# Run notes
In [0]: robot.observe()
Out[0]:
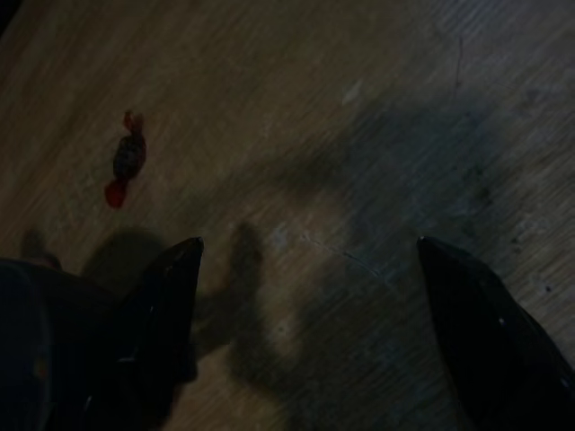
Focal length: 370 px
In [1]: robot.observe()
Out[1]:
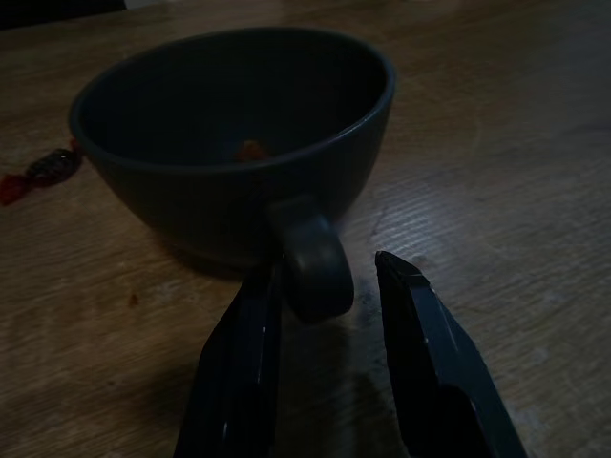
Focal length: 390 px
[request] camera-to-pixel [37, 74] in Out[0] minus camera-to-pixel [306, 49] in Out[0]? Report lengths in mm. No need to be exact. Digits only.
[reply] 170
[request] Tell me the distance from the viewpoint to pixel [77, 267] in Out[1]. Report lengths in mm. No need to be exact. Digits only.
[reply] 160
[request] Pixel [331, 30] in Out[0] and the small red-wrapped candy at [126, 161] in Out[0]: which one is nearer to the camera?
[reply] pixel [331, 30] in Out[0]
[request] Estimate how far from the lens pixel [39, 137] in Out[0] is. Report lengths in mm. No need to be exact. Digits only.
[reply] 300
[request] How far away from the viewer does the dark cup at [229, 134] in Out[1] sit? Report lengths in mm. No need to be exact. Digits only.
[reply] 177
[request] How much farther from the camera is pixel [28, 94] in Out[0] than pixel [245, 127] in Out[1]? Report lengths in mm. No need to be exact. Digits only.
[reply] 155
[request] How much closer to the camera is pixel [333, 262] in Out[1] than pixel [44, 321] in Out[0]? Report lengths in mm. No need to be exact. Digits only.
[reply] 23
